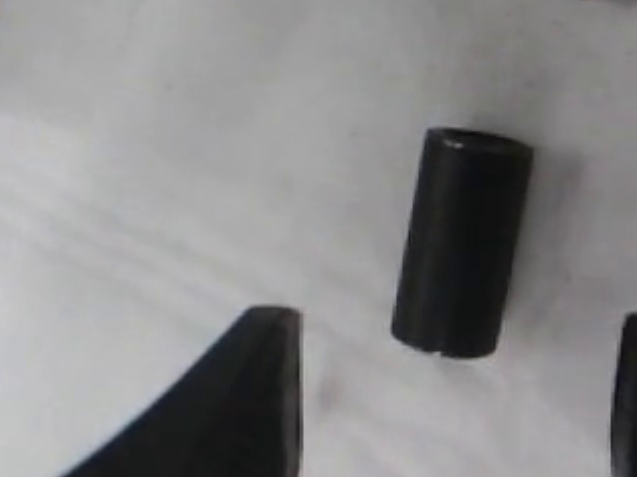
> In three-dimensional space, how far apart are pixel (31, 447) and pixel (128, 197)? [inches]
Just about 2.0in.
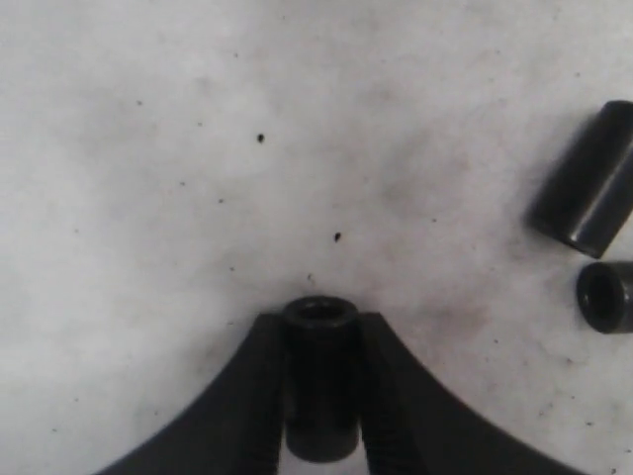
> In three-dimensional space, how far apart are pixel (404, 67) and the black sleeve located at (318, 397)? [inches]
Just about 3.0in.
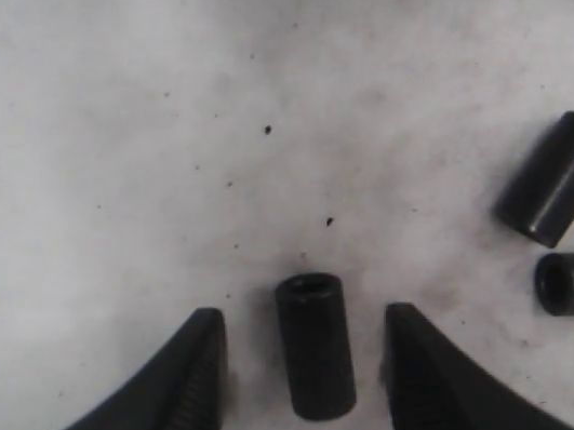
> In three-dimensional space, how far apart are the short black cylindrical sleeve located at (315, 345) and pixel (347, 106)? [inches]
Just about 2.5in.
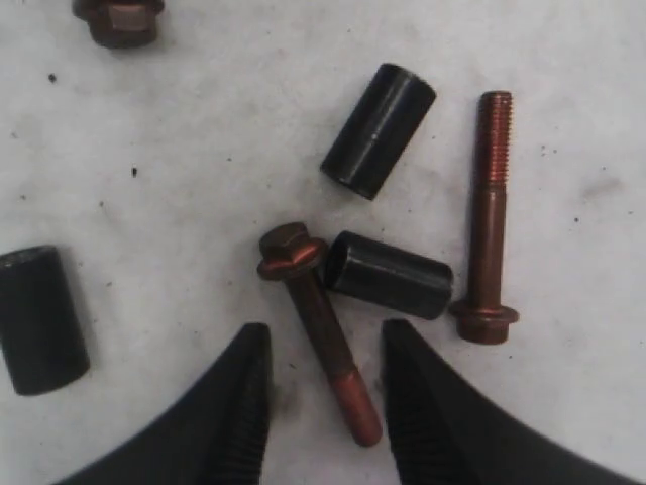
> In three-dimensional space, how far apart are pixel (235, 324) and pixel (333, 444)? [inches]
Just about 2.0in.
